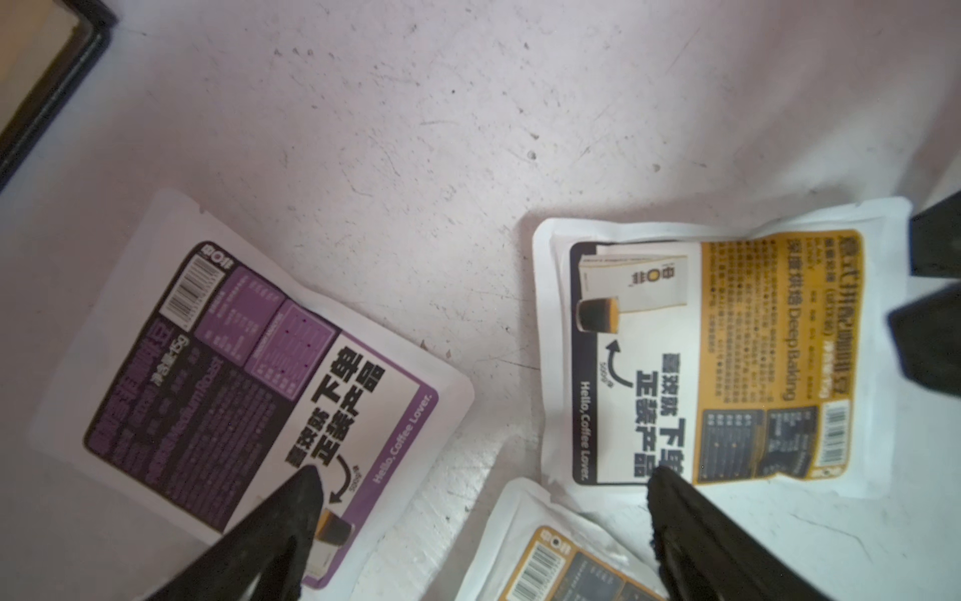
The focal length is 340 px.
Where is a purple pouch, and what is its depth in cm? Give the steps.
Pixel: (249, 395)
Opposite edges: (92, 311), (404, 509)
Span in pixels = sqrt((404 - 92)**2 + (509 - 311)**2) = 370 px
Real span ~ 12.9 cm
Depth = focal length * real span / span in pixels = 340 * 12.9 / 370 = 11.9 cm
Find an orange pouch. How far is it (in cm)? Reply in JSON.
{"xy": [713, 354], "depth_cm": 10.9}
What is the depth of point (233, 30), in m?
0.11
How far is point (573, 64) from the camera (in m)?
0.11
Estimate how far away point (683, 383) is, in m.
0.11
